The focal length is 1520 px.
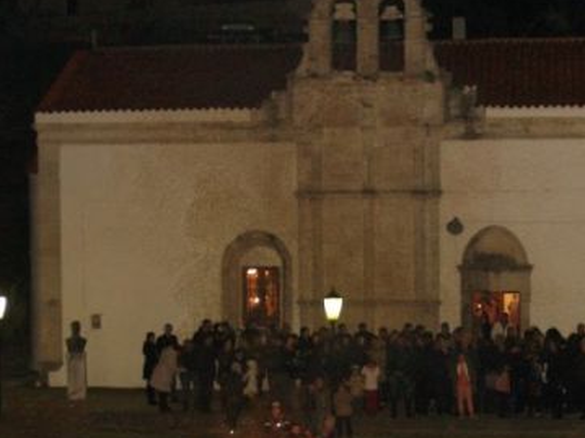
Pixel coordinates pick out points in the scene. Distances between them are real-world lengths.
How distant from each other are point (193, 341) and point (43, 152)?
6.13m

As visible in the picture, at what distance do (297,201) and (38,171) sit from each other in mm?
5343

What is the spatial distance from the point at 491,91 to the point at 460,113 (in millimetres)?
854

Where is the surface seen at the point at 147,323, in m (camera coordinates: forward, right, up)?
(30.04, -2.84, -2.05)

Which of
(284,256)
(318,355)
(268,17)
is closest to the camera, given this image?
(318,355)

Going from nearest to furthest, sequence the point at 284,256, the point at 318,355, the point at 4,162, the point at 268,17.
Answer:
the point at 318,355
the point at 284,256
the point at 4,162
the point at 268,17

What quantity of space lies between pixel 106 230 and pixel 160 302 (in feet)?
5.84

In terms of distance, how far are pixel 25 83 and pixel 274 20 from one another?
430 inches

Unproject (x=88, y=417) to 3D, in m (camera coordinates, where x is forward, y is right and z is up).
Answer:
(25.18, -3.34, -3.26)

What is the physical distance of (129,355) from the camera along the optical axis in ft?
98.9

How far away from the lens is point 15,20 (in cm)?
7285

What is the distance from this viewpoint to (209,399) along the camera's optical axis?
26.3m

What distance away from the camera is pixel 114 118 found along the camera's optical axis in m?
30.2

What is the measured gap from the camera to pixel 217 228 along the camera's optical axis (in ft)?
97.8

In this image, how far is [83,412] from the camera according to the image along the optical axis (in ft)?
71.5

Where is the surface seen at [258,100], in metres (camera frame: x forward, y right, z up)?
(30.01, -0.67, 2.34)

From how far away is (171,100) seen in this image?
99.6 feet

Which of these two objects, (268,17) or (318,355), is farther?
(268,17)

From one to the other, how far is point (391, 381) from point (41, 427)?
7134mm

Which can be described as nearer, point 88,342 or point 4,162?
point 88,342

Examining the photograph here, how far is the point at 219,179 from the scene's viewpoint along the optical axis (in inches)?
1177

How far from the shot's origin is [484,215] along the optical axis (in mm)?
28749

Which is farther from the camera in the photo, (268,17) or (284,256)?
(268,17)
